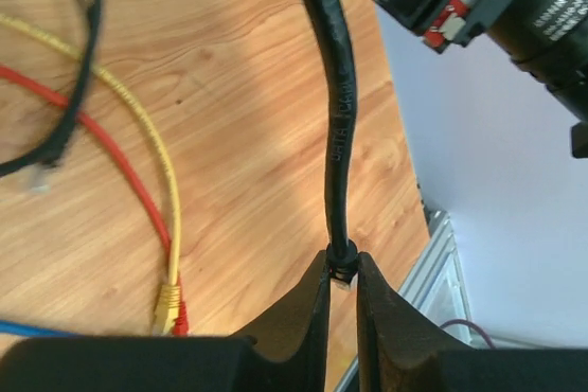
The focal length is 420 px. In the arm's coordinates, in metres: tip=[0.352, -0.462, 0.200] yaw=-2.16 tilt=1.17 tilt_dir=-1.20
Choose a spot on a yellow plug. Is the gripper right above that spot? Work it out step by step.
Yellow plug: pixel (167, 304)
Spot straight below the gripper: (108, 231)
Gap right in the picture ≈ 0.036 m
Gap up in the picture ≈ -0.052 m
Picture right, in the arm's axes = (cos(yaw), sin(yaw)) = (cos(-2.16), sin(-2.16)) = (-0.556, -0.831)
Picture up, in the arm's axes = (-sin(yaw), cos(yaw)) = (0.831, -0.556)
Move = gap right * picture right + gap up * picture up = 0.036 * (-0.556, -0.831) + (-0.052) * (0.831, -0.556) = (-0.063, -0.001) m
New position = tip + move = (0.352, -0.462) + (-0.063, -0.001) = (0.289, -0.463) m
Length of the move = sqrt((-0.063)^2 + (-0.001)^2) = 0.063 m
Lined up (within 0.02 m)? 0.063 >= 0.02, so no
